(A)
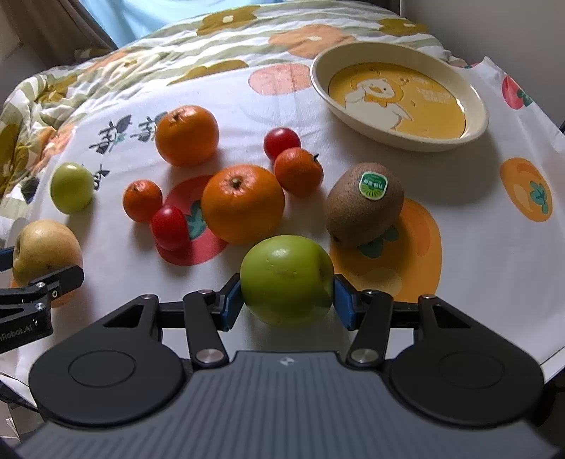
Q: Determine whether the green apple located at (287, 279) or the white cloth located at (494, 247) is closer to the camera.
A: the green apple
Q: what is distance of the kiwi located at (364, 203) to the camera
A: 16.3 cm
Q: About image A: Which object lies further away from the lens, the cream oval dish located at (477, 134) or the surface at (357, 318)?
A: the cream oval dish located at (477, 134)
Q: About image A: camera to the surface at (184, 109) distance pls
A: 21.1 cm
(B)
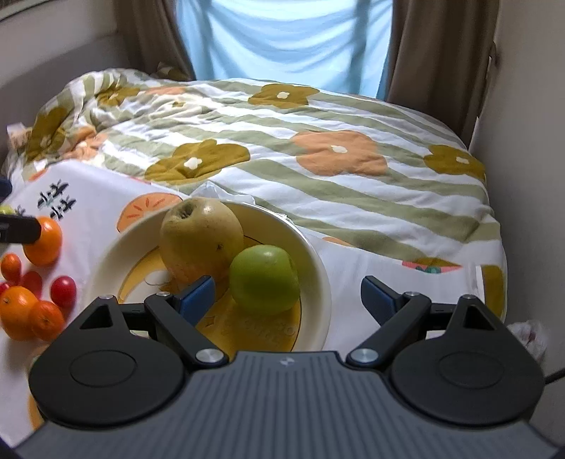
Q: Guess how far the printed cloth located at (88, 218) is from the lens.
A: 27.6 cm
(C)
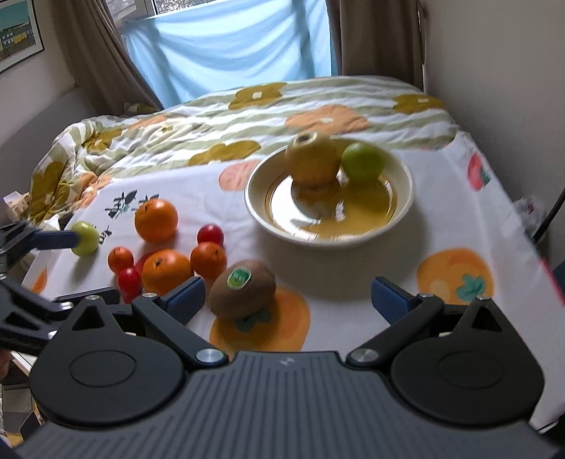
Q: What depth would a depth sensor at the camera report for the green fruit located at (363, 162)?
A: 30.2 cm
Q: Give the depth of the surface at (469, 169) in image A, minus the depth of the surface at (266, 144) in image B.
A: -53.8 cm
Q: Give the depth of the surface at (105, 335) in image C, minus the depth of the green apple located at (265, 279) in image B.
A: -11.9 cm
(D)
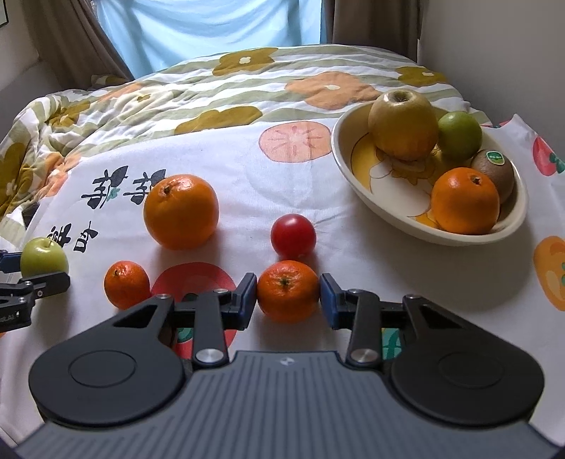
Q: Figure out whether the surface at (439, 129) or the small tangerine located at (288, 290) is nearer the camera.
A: the small tangerine located at (288, 290)
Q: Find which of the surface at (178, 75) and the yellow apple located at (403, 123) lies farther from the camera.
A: the surface at (178, 75)
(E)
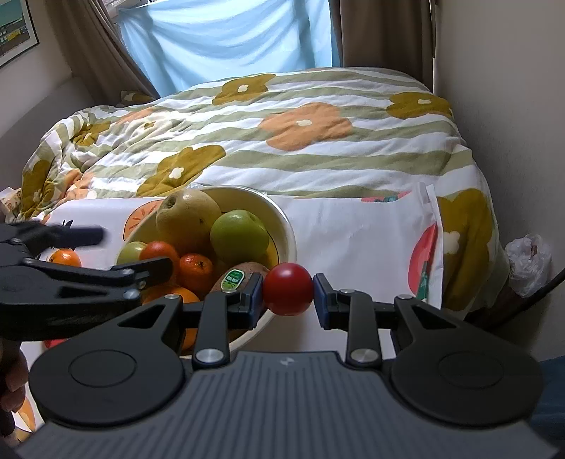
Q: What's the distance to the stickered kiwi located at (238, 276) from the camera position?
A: 19.1 cm
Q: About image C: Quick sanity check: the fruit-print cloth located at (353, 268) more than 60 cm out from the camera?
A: nope
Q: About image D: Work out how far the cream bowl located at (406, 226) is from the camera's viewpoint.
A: 16.6 cm
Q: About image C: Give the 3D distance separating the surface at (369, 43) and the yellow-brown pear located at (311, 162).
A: 130.6 cm
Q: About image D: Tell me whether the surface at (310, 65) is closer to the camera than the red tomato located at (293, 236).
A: nope
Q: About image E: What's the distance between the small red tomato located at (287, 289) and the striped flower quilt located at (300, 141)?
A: 64.5 cm
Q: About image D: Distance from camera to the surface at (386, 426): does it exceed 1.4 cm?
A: yep
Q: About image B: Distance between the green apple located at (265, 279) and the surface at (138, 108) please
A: 117.1 cm
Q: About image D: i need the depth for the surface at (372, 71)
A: 83.8 cm
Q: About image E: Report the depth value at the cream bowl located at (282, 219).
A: 24.8 cm
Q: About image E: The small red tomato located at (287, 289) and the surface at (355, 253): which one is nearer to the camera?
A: the small red tomato located at (287, 289)
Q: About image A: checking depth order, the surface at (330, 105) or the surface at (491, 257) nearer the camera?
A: the surface at (491, 257)
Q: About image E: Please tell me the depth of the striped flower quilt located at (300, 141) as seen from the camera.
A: 72.1 cm
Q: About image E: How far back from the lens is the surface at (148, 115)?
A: 107.7 cm
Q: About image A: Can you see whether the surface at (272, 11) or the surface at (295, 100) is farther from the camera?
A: the surface at (272, 11)
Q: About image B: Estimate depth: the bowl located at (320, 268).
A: 19.8 cm
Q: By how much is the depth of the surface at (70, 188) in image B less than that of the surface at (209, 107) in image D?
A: 42.4 cm
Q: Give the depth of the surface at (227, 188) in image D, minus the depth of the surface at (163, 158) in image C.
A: -69.2 cm
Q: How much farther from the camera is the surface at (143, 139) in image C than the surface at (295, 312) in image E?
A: 93.1 cm
